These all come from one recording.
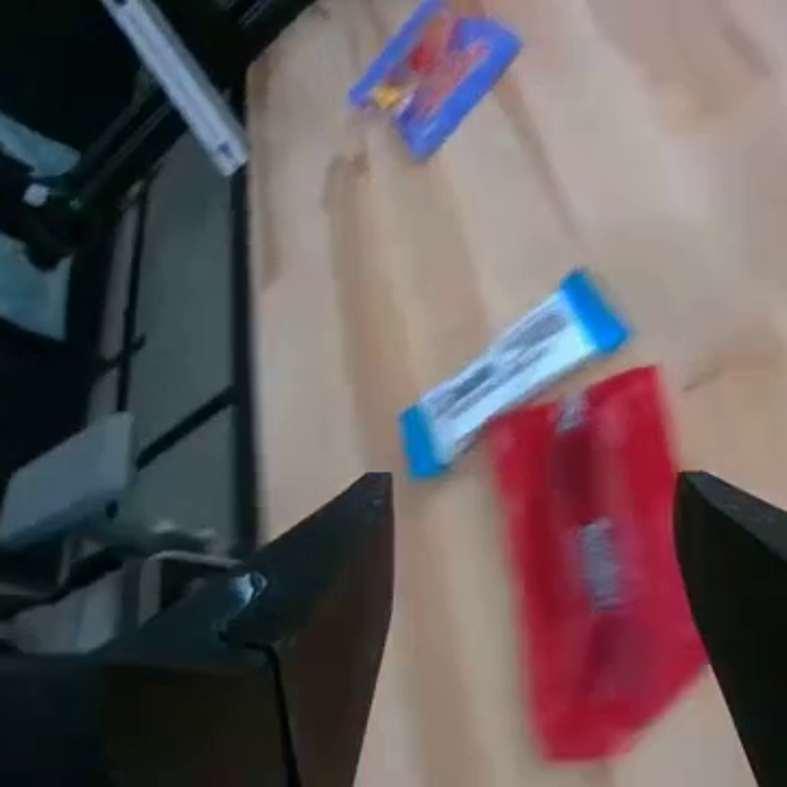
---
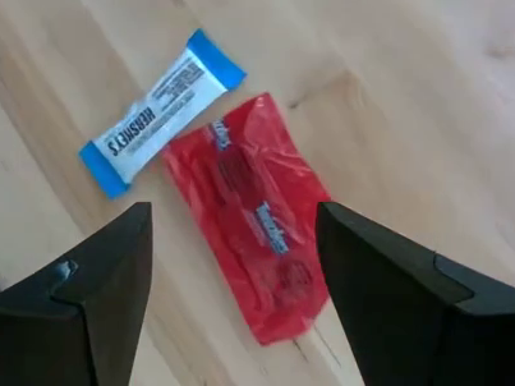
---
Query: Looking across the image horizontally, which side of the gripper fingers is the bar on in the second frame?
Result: left
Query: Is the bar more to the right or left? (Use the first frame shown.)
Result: right
